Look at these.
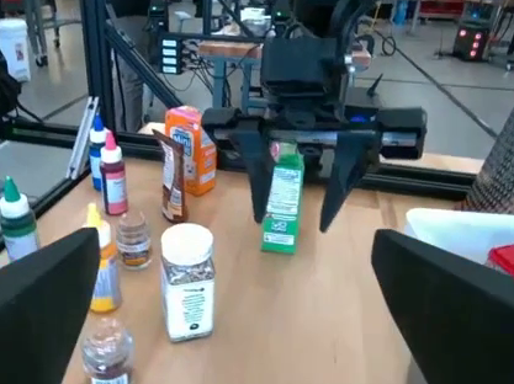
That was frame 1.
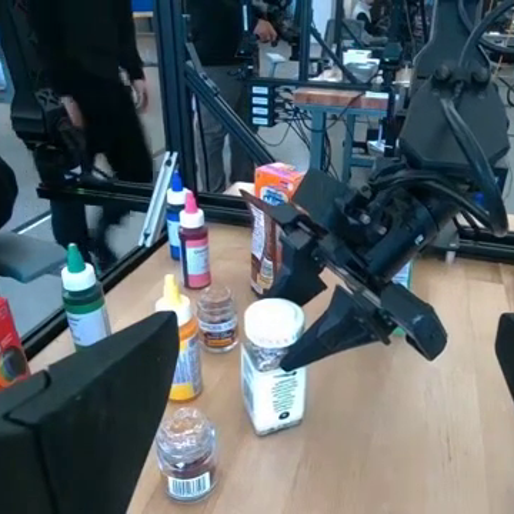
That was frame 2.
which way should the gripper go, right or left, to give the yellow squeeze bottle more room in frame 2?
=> Right.
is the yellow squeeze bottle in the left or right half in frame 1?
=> Left.
